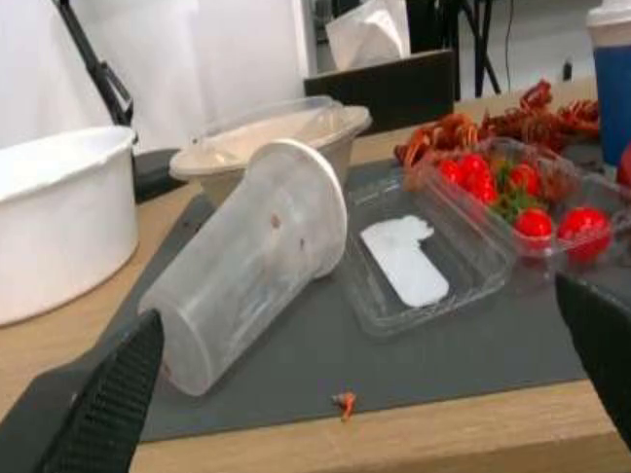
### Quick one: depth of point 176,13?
Roughly 79.5 cm.

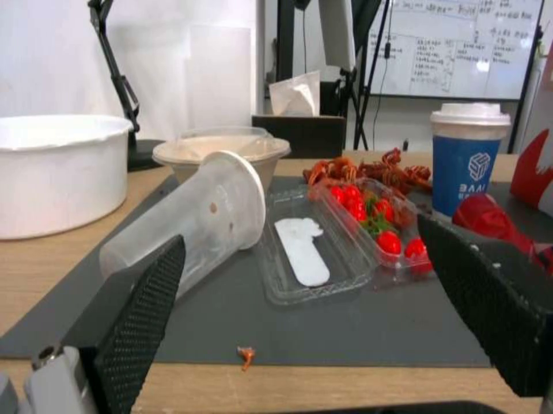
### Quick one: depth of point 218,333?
Roughly 22.2 cm.

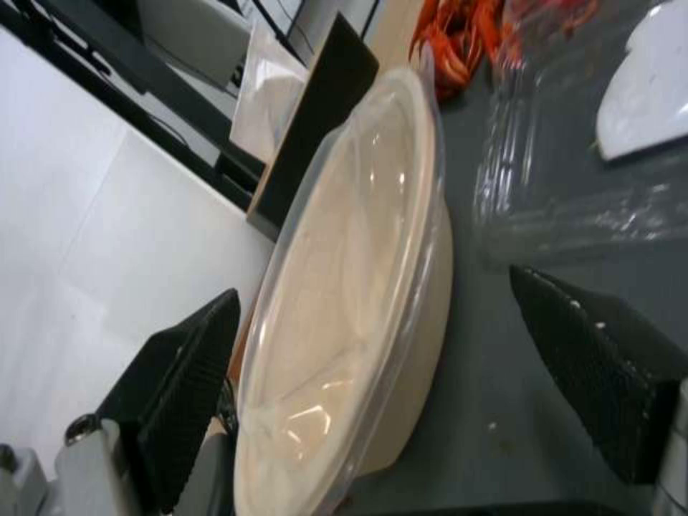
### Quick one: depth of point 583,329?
Roughly 8.8 cm.

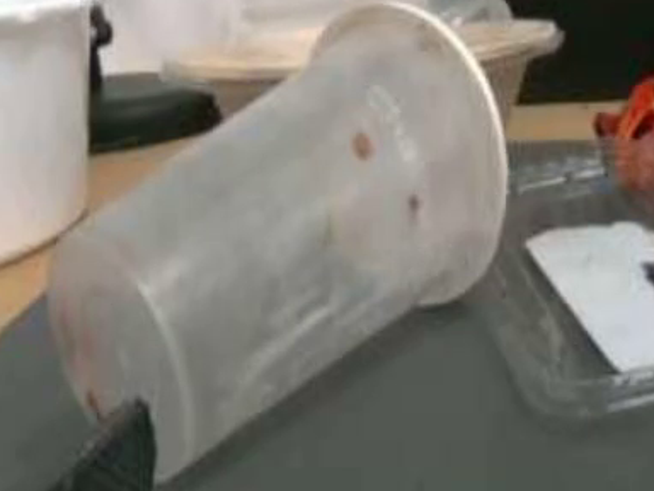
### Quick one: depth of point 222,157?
Roughly 25.2 cm.

